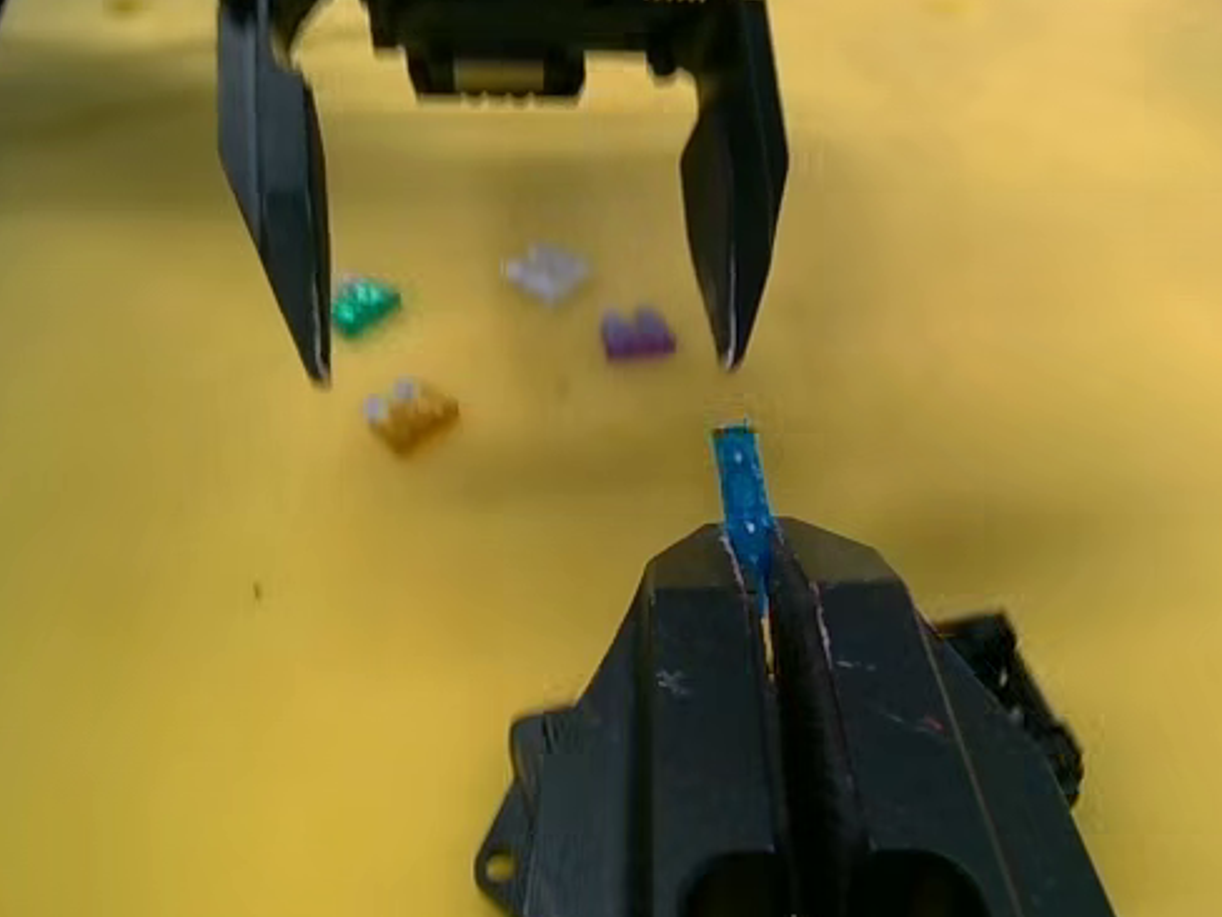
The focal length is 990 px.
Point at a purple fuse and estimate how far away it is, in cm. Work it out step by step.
Location: (639, 336)
Endpoints: (602, 337), (671, 332)
Apparent size = √((671 − 602)² + (337 − 332)²) = 69 px
True size ≈ 1.8 cm
Depth = focal length × true size ÷ apparent size = 990 × 1.8 ÷ 69 = 25.8 cm
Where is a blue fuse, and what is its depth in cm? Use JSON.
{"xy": [749, 522], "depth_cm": 9.5}
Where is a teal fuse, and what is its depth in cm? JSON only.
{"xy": [366, 299], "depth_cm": 25.2}
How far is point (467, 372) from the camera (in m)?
0.246
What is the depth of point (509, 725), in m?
0.187
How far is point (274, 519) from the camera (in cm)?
21.2
